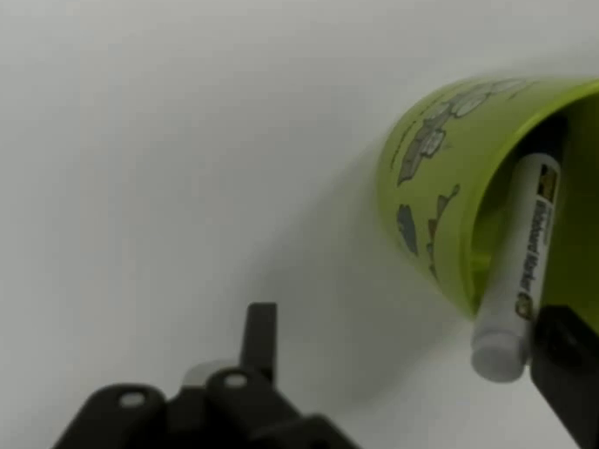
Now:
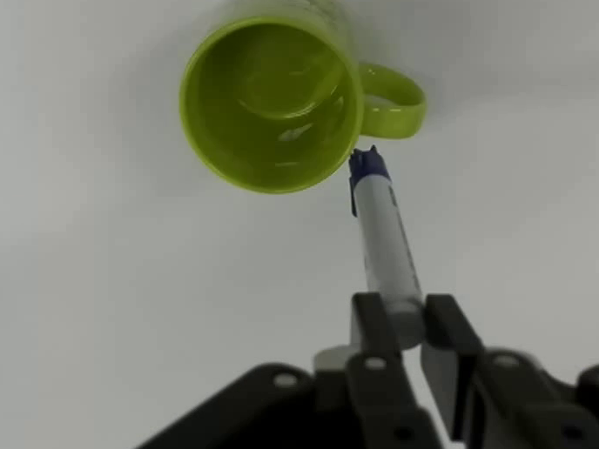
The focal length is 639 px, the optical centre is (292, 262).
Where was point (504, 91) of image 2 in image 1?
out of view
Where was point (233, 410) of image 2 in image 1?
on the gripper
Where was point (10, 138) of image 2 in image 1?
[3, 427]
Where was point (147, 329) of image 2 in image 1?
out of view
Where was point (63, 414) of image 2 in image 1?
out of view
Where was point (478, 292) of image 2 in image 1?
out of view
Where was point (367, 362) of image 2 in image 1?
on the gripper
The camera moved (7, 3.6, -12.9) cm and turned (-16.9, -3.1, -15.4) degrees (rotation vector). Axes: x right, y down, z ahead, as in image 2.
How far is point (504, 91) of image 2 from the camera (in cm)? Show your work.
Match in image 1: out of view, so can't triangulate
Depth ≈ 39.3 cm
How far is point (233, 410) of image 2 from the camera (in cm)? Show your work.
Match in image 1: it moves with the camera, so can't triangulate
Depth ≈ 11.1 cm
